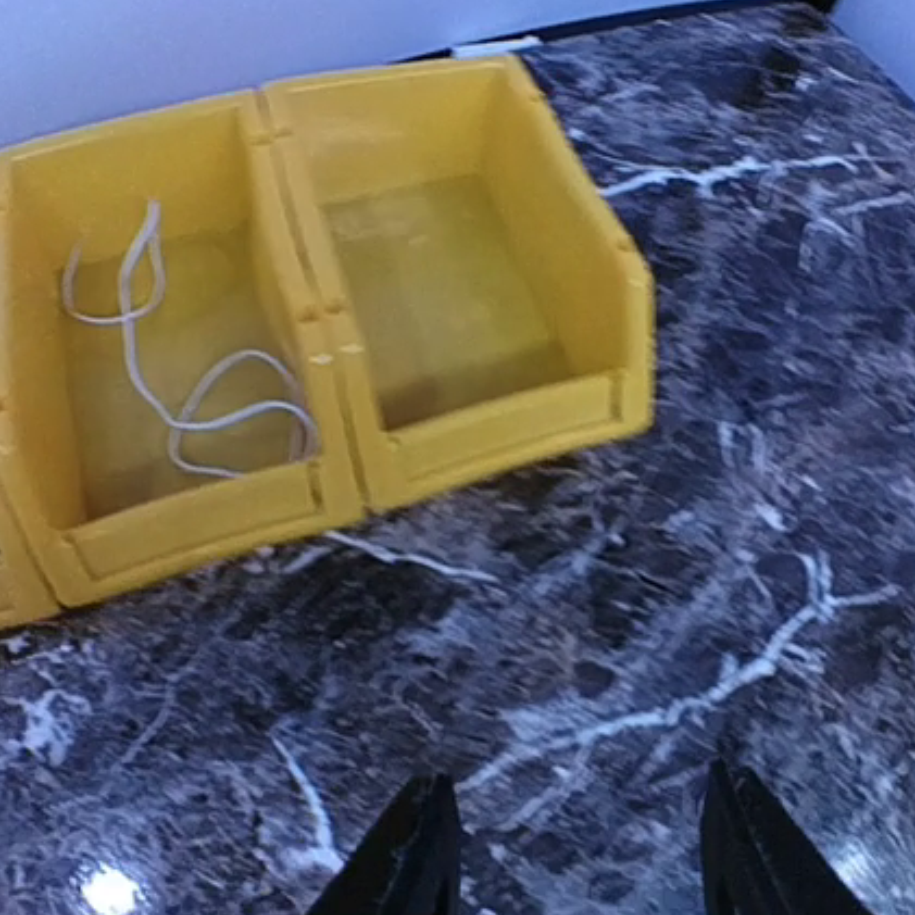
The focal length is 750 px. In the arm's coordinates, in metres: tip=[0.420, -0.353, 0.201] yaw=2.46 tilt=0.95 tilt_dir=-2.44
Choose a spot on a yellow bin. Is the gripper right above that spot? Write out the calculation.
Yellow bin: pixel (483, 287)
Where the gripper would land: (454, 794)
Offset right in the picture ≈ 0.002 m
Offset up in the picture ≈ 0.223 m
Picture right, in the arm's axes = (cos(yaw), sin(yaw)) = (cos(2.46), sin(2.46)) = (-0.777, 0.630)
Picture up, in the arm's axes = (-sin(yaw), cos(yaw)) = (-0.630, -0.777)
Move = offset right × picture right + offset up × picture up = 0.002 × (-0.777, 0.630) + 0.223 × (-0.630, -0.777) = (-0.142, -0.172) m
Goal = tip + move = (0.420, -0.353) + (-0.142, -0.172) = (0.278, -0.525) m
Length of the move = √((-0.142)² + (-0.172)²) = 0.223 m
Lined up (within 0.02 m)? 0.223 ≥ 0.02, so no
